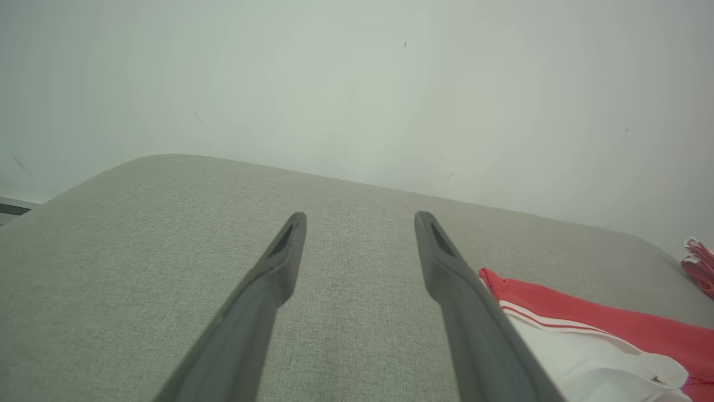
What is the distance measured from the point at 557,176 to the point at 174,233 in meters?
0.797

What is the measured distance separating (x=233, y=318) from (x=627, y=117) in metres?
0.878

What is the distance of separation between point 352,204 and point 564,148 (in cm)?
57.3

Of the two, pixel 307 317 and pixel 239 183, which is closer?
pixel 307 317

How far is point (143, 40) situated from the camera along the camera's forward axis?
49.1cm

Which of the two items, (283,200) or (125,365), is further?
(283,200)

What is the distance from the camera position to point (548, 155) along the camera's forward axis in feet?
2.084

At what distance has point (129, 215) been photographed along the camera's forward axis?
283mm

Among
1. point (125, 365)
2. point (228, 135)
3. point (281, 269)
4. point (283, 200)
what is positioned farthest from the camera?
point (228, 135)

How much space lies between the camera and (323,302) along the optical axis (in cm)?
23.0

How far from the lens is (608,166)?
65.1 cm

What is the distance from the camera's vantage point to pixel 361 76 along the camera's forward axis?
0.544 meters

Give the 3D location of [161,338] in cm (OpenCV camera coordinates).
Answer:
(-14.0, 8.9, 18.3)

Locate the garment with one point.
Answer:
(641, 329)

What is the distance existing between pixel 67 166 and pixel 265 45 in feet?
1.861

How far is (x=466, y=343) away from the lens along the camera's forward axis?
0.066 metres

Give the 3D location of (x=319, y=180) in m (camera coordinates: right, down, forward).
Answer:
(-0.065, -0.054, 0.442)

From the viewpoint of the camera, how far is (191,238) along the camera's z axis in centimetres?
26.6
